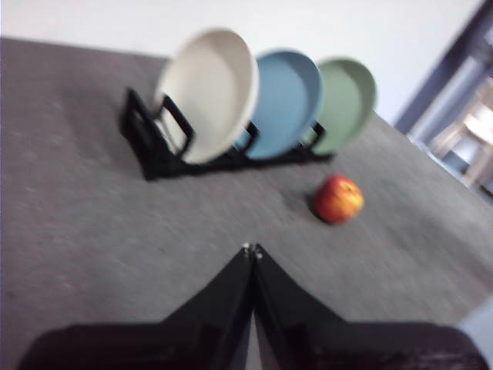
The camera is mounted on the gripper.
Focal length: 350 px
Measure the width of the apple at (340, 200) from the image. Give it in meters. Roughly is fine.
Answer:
Something like 0.08 m.
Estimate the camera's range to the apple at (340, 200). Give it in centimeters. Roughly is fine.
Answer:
Roughly 53 cm from the viewpoint.
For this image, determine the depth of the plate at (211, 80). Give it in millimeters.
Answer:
Somewhere near 533 mm.
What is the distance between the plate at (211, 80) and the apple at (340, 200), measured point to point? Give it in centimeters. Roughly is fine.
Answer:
Somewhere around 27 cm.
